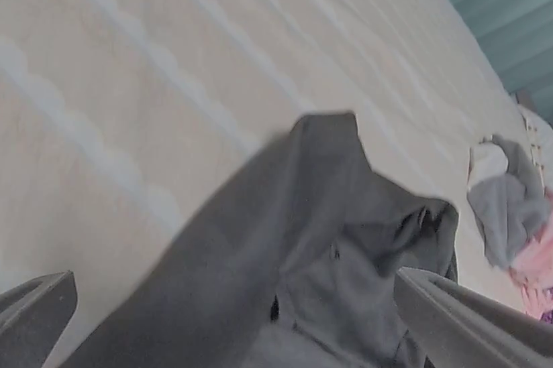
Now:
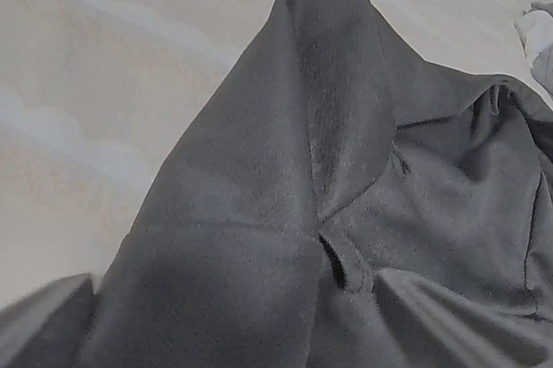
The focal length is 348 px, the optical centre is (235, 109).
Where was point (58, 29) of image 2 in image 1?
[136, 85]
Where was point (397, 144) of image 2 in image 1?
[338, 237]
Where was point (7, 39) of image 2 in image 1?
[97, 83]
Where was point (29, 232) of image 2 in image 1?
[96, 239]
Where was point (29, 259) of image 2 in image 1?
[93, 257]
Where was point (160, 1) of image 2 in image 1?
[210, 80]
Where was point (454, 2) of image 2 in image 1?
[424, 121]
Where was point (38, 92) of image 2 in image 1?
[115, 136]
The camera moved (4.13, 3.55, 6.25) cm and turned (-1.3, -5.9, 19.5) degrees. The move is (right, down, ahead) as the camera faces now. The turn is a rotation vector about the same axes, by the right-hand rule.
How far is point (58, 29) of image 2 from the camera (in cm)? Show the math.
Same point in image 1: (136, 85)
Lens distortion: too large to triangulate
Depth by eye ~ 15.0 cm
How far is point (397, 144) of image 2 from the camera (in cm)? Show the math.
Same point in image 1: (338, 237)
Lens distortion: too large to triangulate
Depth by eye ~ 17.3 cm
